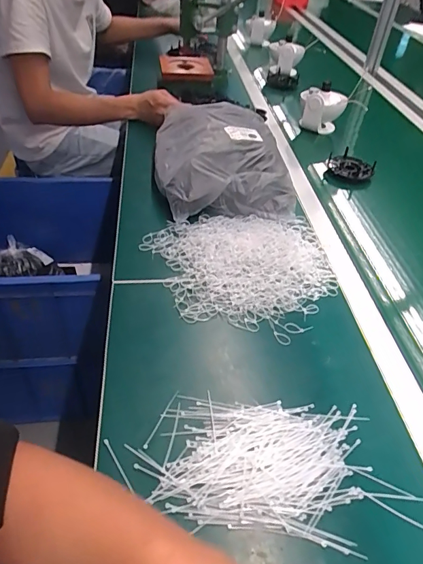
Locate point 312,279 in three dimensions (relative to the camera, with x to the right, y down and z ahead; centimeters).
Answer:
(15.7, -0.4, 65.0)

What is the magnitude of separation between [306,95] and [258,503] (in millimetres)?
965

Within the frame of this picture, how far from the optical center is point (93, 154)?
1.302 meters

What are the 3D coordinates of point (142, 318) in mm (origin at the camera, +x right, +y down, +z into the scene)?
(-95, 49, 574)

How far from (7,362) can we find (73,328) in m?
0.203

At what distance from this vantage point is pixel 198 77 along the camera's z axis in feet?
4.141

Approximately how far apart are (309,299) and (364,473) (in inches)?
10.00

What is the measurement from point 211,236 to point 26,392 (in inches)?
27.97

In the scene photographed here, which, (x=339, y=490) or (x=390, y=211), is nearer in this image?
(x=339, y=490)

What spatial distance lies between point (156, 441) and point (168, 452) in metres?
0.019

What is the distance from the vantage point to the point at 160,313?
0.585m

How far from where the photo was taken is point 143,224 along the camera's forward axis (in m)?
0.743

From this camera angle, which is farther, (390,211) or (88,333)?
(88,333)

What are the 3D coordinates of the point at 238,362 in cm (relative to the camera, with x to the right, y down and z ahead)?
(3.4, 10.3, 53.8)

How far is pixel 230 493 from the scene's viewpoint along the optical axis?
1.347ft

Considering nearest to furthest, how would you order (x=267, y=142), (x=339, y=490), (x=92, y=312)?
(x=339, y=490) → (x=267, y=142) → (x=92, y=312)

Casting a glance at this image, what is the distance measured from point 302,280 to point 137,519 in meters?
0.429

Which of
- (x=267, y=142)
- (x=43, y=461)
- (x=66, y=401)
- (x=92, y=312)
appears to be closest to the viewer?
(x=43, y=461)

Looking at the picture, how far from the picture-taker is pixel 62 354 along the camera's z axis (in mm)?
1063

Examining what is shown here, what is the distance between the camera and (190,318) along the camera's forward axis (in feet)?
1.924

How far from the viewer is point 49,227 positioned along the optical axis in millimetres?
1257

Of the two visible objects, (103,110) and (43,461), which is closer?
(43,461)

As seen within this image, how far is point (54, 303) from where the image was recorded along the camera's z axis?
36.53 inches
